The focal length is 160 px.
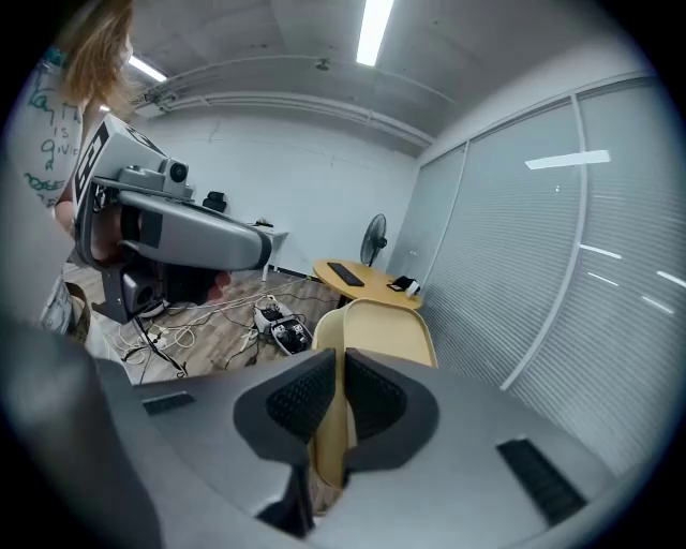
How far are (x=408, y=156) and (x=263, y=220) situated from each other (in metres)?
2.615

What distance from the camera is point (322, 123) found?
2031 millimetres

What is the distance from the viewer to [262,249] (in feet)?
0.291

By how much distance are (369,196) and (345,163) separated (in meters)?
0.643

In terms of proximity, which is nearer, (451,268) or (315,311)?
(451,268)

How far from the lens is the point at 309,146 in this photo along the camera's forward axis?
2138mm

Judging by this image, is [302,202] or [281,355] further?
[302,202]

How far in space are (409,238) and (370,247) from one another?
1.940 ft

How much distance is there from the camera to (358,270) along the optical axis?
155.6cm

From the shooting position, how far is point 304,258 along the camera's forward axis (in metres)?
2.658

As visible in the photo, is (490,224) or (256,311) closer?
(490,224)

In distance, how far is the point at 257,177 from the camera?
7.360 feet

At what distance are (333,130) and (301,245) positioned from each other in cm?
194.0

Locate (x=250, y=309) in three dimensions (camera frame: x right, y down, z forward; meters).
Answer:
(-1.008, 0.412, 1.560)

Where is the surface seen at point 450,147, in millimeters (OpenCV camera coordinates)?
(1201, -1399, 1371)

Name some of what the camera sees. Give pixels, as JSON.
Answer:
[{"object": "container", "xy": [388, 323]}]

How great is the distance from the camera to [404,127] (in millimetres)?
1749

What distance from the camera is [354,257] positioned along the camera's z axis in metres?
2.632
